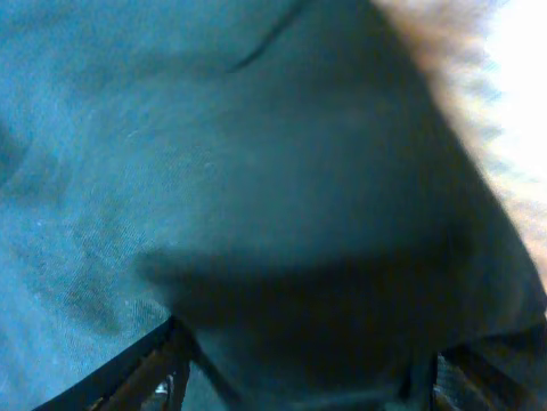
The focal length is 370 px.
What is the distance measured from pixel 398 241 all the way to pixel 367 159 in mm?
25

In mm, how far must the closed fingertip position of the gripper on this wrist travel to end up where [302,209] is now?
36

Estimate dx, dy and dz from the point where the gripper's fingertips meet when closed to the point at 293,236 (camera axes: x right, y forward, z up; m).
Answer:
(0.000, 0.015, 0.025)

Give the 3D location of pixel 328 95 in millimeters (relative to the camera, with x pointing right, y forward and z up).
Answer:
(16, 102, 31)

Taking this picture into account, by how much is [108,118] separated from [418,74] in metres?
0.108

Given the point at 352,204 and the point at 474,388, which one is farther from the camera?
the point at 352,204

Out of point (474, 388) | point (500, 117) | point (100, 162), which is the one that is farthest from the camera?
point (100, 162)

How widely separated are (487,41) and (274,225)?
0.074m

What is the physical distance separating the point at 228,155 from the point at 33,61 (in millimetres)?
94

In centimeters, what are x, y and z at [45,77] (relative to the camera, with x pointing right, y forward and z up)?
(-8.8, 14.8, 5.0)

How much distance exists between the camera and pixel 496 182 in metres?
0.095

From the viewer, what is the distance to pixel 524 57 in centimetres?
8.5

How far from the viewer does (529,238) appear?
96 mm

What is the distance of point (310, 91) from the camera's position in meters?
0.104

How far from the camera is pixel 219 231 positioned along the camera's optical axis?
0.393ft

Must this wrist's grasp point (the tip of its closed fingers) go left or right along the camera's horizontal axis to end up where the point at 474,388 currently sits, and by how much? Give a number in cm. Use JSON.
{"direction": "right", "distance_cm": 2.8}

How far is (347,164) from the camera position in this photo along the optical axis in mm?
103

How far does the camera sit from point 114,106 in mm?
137

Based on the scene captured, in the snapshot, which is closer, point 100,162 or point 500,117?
point 500,117

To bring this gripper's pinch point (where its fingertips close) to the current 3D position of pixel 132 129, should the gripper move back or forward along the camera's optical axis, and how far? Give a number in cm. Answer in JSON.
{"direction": "forward", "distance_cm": 3.9}

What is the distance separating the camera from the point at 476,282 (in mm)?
99

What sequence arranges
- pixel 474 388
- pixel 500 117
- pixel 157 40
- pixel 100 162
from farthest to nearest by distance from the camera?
1. pixel 100 162
2. pixel 157 40
3. pixel 500 117
4. pixel 474 388

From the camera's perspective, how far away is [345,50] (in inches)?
3.88

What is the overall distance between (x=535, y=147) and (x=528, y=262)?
32 millimetres

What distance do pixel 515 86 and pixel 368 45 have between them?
38mm

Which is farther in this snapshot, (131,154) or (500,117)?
(131,154)

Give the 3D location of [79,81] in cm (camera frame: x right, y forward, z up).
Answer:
(-7.2, 14.1, 4.6)
